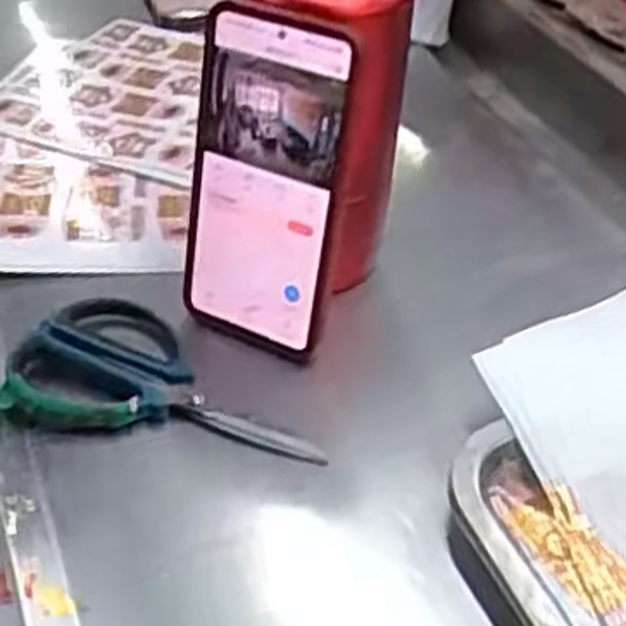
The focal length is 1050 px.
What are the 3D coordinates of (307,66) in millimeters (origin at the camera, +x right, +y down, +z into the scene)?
(-3, -113, 480)

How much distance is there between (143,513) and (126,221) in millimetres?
238

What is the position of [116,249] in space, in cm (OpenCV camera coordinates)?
(-11.7, -3.8, 61.5)

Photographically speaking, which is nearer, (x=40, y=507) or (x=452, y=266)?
(x=40, y=507)

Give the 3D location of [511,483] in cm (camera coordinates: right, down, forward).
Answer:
(8.8, 7.6, 47.2)

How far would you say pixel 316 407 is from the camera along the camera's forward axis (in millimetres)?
520

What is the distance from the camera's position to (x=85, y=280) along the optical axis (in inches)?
23.46

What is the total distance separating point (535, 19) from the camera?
82.0cm

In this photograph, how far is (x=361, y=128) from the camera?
510 millimetres

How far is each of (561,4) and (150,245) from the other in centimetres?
42.8

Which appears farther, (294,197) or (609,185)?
(609,185)

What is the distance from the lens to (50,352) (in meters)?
0.535

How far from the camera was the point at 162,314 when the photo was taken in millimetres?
564

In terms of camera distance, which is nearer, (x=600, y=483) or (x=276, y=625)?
(x=276, y=625)

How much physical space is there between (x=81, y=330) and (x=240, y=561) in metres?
0.174

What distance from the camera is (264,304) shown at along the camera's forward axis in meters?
0.545

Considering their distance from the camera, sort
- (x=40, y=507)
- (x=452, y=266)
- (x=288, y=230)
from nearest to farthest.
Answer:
(x=40, y=507), (x=288, y=230), (x=452, y=266)

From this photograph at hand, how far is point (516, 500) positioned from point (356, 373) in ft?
0.373

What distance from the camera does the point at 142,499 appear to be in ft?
1.535

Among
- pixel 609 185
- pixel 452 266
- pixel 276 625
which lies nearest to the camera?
pixel 276 625

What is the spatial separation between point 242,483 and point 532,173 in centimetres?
33.5

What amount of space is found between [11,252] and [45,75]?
0.777 ft

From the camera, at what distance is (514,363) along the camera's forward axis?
0.510m
